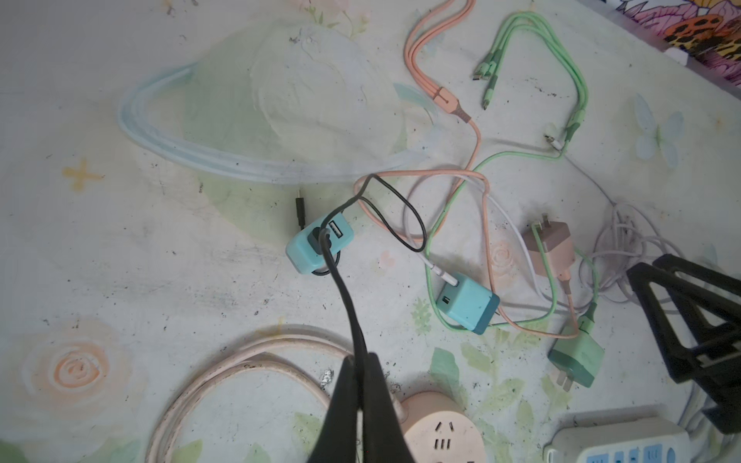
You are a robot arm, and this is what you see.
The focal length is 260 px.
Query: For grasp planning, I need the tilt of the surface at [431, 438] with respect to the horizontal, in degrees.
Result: 2°
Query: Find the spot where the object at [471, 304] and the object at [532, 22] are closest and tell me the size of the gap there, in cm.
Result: 18 cm
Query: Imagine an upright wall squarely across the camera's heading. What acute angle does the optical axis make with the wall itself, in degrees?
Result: 17°
